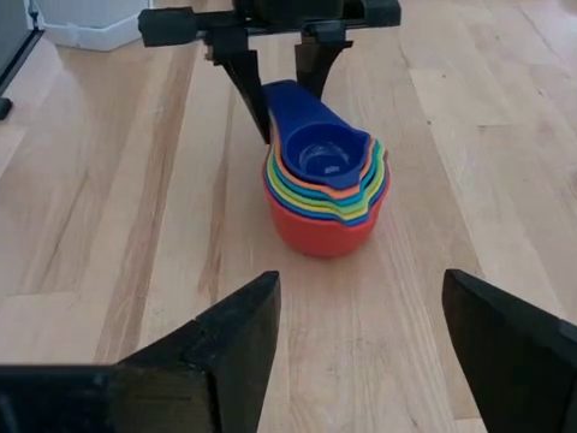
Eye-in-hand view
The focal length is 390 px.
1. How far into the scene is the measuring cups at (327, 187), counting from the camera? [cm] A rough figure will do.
Roughly 24cm.
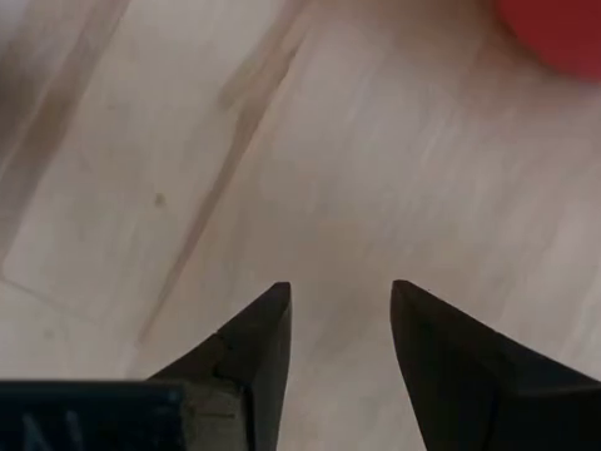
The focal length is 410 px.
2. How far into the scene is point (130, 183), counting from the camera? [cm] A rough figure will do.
Roughly 12cm.
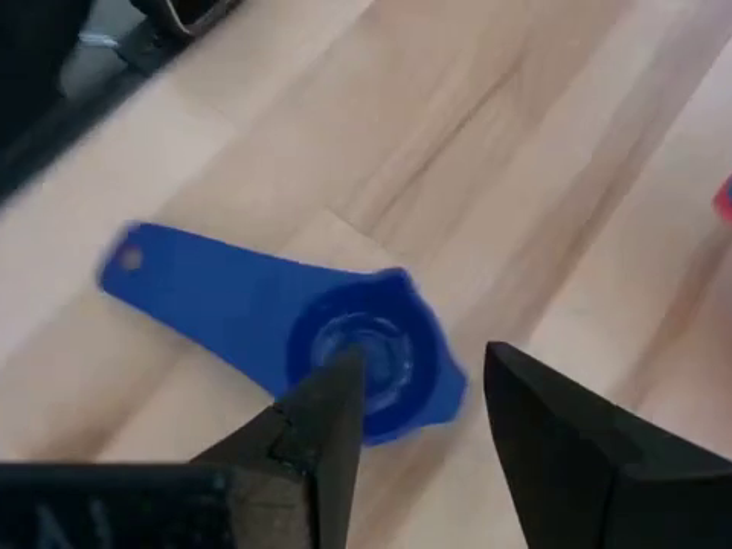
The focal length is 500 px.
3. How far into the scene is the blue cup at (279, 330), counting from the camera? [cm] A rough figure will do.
Roughly 16cm.
